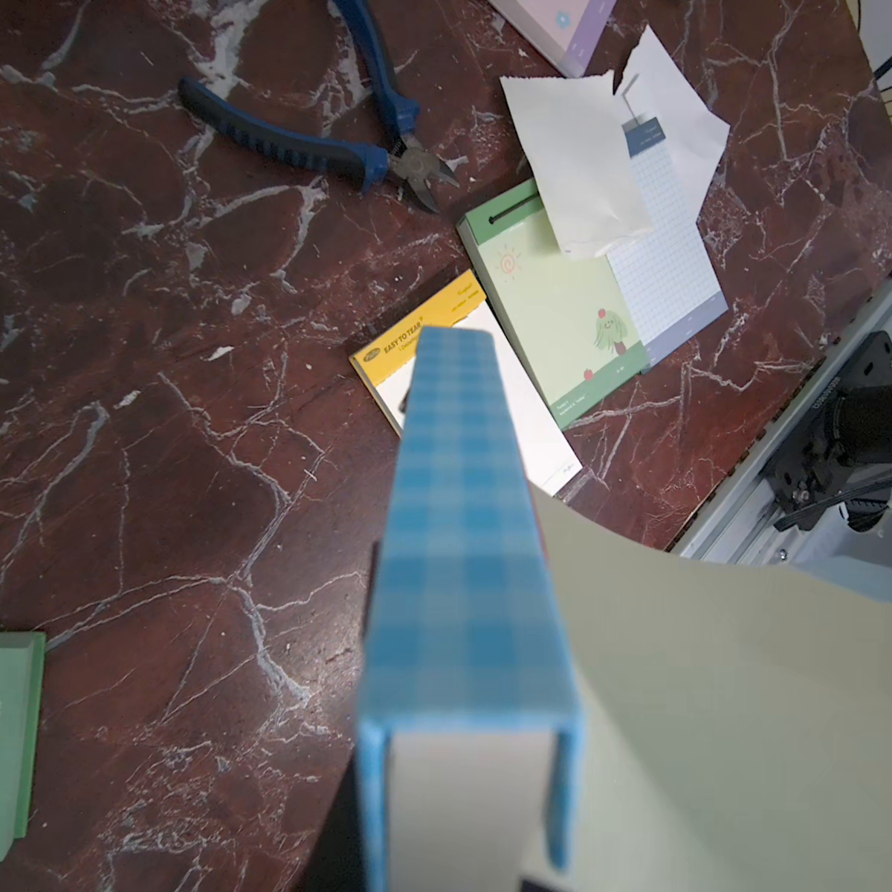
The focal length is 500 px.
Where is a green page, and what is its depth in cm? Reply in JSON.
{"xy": [560, 305], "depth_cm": 33.5}
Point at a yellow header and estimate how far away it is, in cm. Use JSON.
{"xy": [456, 302], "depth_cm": 30.5}
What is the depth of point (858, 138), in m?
0.477
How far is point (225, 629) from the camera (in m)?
0.274
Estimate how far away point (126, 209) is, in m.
0.255
